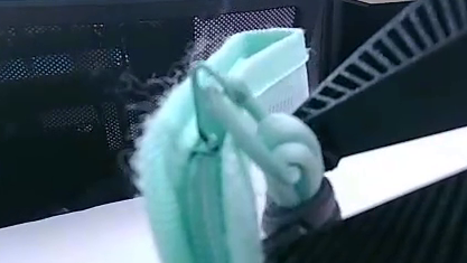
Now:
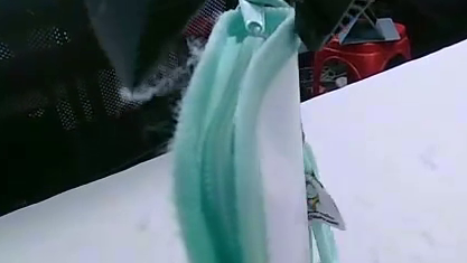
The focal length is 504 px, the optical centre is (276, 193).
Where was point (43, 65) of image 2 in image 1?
[100, 83]
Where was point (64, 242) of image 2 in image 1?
[90, 254]
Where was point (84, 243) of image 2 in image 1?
[109, 258]
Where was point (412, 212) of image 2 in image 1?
out of view
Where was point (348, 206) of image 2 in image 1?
out of view
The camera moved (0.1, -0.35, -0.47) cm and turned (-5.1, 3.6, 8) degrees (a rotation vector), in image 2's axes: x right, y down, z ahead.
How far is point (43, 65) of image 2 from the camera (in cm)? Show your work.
Same point in image 1: (100, 83)
Lens distortion: small
With the camera's turn undone = (100, 83) rotated by (5.1, -3.6, -8) degrees = (42, 61)
Parallax in y = 61 - 65 = -4 px, too small to triangulate
Depth by eye ≈ 52.0 cm
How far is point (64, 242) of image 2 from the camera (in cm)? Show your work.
Same point in image 1: (90, 254)
Lens distortion: small
With the camera's turn undone = (90, 254) rotated by (5.1, -3.6, -8) degrees = (63, 238)
Parallax in y = 238 - 242 = -4 px, too small to triangulate
Depth by eye ≈ 42.9 cm
